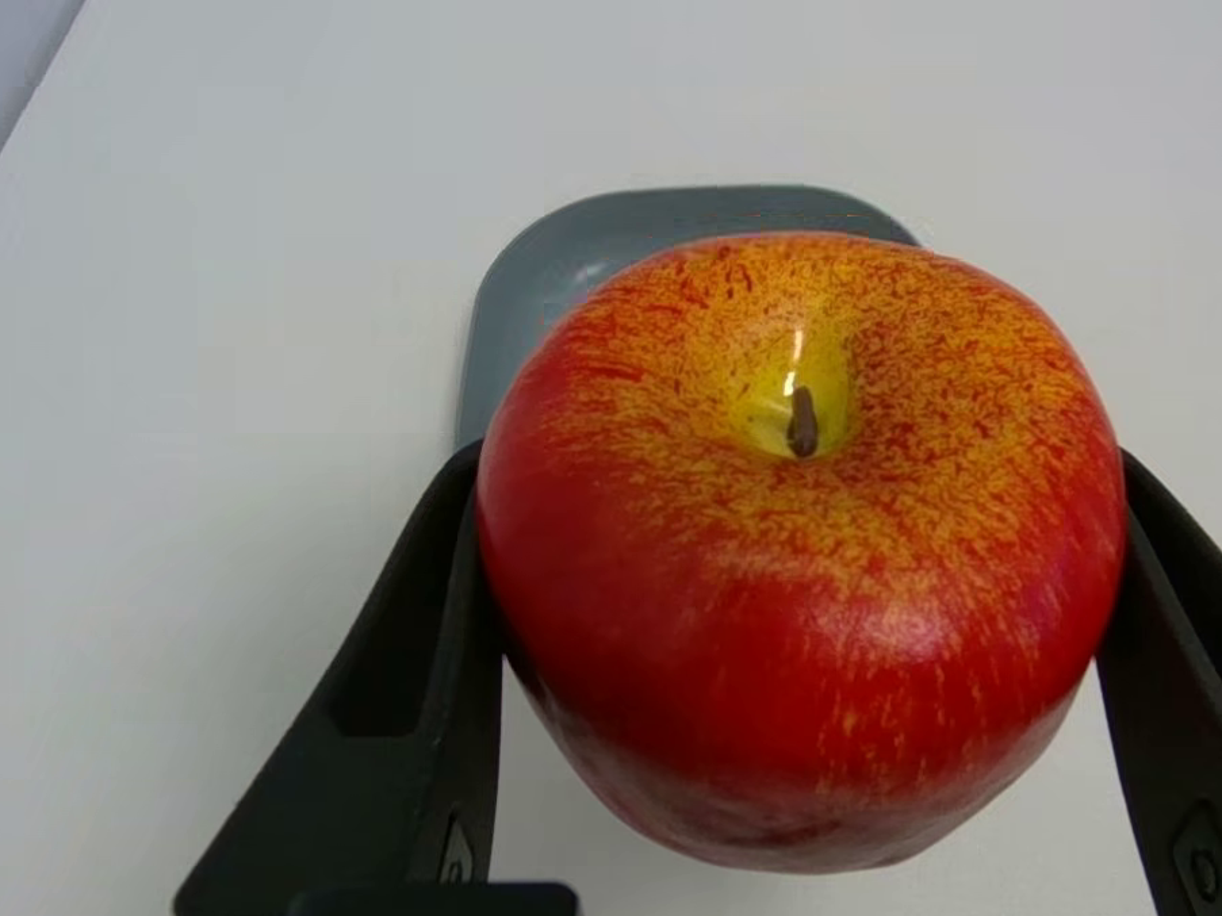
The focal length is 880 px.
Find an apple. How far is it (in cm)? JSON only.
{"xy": [804, 489], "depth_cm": 8.2}
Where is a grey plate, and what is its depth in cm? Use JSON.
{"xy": [600, 234], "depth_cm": 27.8}
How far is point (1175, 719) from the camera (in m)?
0.084
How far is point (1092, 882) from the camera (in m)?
0.200
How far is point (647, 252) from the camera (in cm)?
28.0
